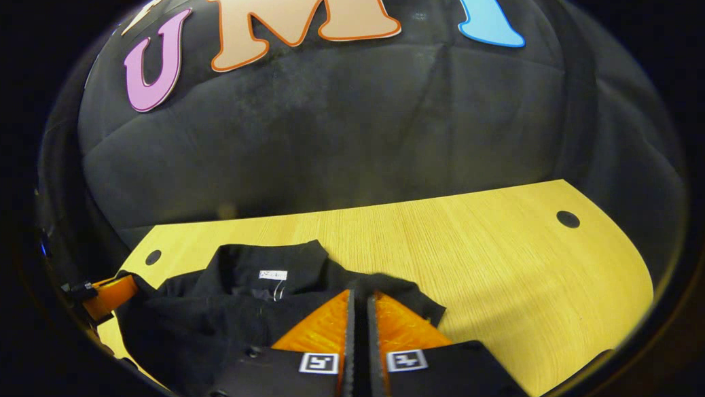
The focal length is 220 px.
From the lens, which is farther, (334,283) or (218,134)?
(218,134)

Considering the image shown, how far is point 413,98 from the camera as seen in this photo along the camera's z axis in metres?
0.349

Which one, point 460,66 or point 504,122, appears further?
point 504,122

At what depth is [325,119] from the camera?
14.56 inches

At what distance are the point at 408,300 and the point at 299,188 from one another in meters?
0.325

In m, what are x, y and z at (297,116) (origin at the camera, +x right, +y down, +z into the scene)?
(-0.097, -0.166, 0.365)

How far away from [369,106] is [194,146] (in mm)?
367

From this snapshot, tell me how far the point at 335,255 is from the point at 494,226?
9.32 inches

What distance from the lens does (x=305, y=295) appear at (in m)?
0.209

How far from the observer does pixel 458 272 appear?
0.222 meters

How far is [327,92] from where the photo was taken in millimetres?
344

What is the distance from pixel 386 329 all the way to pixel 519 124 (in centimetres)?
50.0

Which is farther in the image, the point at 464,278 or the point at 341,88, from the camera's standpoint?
the point at 341,88

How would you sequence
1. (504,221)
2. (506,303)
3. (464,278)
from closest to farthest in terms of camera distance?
(506,303) < (464,278) < (504,221)

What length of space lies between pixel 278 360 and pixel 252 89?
1.404ft

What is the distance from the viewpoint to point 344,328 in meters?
0.090

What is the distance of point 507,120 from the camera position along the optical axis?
354 mm

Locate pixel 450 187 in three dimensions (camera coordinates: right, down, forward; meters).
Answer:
(0.204, -0.028, 0.435)

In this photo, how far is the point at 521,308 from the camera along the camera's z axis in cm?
15.2

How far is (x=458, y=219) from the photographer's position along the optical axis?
0.313 metres

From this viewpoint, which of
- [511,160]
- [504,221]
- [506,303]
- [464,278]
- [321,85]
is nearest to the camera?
[506,303]

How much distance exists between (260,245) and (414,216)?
24.8 cm

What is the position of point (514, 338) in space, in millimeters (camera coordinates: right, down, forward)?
(151, 142, 124)
